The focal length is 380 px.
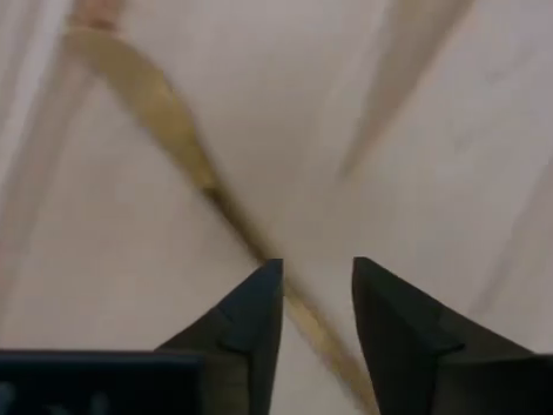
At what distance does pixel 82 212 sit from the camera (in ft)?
0.428

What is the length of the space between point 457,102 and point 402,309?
92 mm

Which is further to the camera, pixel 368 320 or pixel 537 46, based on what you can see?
pixel 537 46

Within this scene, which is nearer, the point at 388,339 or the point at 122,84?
the point at 388,339

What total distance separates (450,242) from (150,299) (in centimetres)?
11.3

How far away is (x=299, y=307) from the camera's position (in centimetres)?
14.2

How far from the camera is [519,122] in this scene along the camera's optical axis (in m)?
0.135

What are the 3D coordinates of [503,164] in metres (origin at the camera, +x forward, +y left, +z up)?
(0.137, -0.084, 0.016)

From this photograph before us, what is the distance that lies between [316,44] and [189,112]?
48mm

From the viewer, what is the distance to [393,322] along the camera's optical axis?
0.242 ft

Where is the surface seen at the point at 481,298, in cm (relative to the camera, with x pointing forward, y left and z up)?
(14.6, -8.1, -3.6)

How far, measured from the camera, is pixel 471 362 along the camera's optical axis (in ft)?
0.166

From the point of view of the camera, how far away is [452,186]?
5.42 inches

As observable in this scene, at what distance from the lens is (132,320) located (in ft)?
0.454

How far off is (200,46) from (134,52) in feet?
0.069

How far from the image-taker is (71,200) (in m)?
0.130

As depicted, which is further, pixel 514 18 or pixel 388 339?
pixel 514 18
